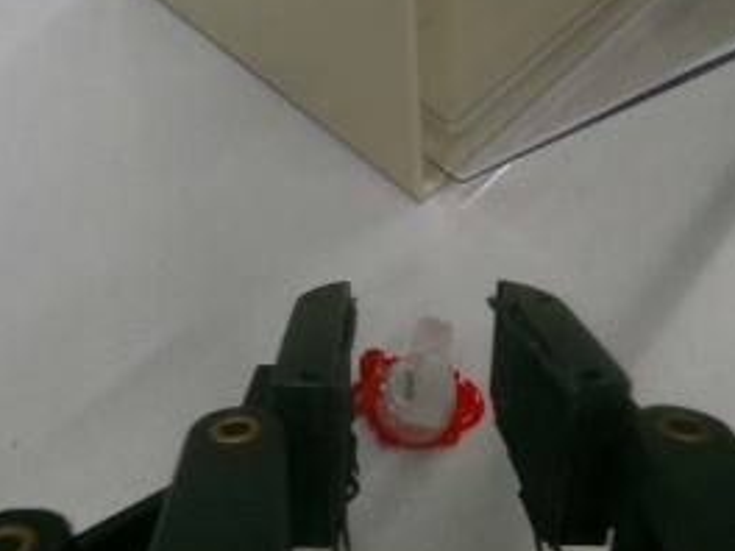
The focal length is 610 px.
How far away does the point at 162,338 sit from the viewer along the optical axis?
0.135 meters

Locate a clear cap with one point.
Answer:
[416,396]

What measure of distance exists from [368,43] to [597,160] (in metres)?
0.076

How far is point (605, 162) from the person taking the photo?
0.169 m

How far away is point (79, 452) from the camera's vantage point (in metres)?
0.122

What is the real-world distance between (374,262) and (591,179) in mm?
66

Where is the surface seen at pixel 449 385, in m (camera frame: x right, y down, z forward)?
(0.018, 0.024, 0.129)

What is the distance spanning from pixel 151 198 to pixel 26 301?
0.125 feet

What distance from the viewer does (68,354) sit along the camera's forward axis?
5.17 inches

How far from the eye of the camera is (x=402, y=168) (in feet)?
0.501

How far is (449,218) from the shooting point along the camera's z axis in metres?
0.156

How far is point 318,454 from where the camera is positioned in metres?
0.076

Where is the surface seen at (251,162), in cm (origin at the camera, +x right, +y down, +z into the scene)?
(-3.0, -3.0, 16.0)

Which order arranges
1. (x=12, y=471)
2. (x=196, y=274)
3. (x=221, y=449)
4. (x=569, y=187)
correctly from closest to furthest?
1. (x=221, y=449)
2. (x=12, y=471)
3. (x=196, y=274)
4. (x=569, y=187)

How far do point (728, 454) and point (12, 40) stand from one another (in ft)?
0.652

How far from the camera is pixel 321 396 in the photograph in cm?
7.5

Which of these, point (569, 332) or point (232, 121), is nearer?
point (569, 332)

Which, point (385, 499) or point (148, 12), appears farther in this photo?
point (148, 12)
